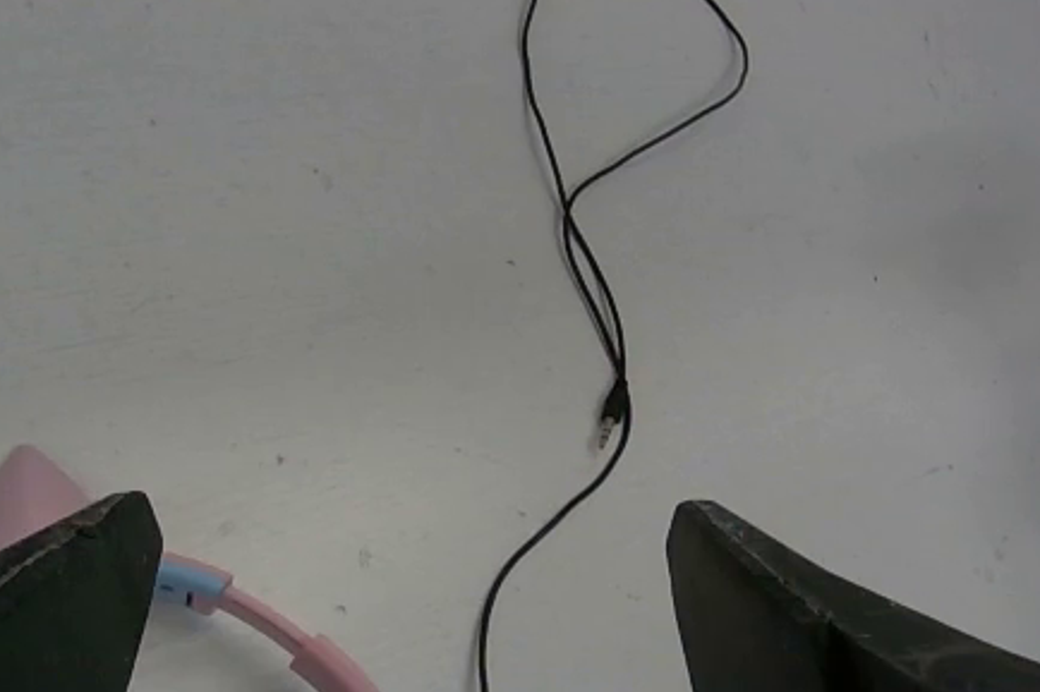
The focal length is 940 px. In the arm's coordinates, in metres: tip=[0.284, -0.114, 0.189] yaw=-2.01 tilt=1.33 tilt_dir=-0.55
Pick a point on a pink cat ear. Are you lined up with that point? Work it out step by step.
Pink cat ear: pixel (32, 494)
Spot straight below the gripper: (201, 675)
Offset right in the image ≈ -0.058 m
Offset up in the image ≈ 0.051 m
Image right, in the arm's axes = (cos(yaw), sin(yaw)) = (cos(-2.01), sin(-2.01)) = (-0.425, -0.905)
Image up, in the arm's axes = (-sin(yaw), cos(yaw)) = (0.905, -0.425)
Move = offset right · image right + offset up · image up = -0.058 · (-0.425, -0.905) + 0.051 · (0.905, -0.425) = (0.071, 0.031) m
New position = tip + move = (0.284, -0.114) + (0.071, 0.031) = (0.355, -0.083) m
Distance to move = √(0.071² + 0.031²) = 0.077 m
Lined up (within 0.02 m)? 0.077 ≥ 0.02, so no
